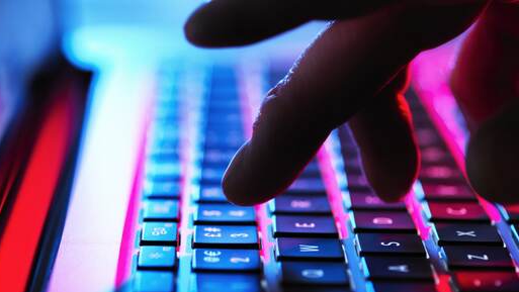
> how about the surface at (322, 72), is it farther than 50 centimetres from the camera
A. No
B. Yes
A
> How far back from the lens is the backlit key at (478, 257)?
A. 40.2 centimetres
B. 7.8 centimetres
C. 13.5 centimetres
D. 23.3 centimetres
D
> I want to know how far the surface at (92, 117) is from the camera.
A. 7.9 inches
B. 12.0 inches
B
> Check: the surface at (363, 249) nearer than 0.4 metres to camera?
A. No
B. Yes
B
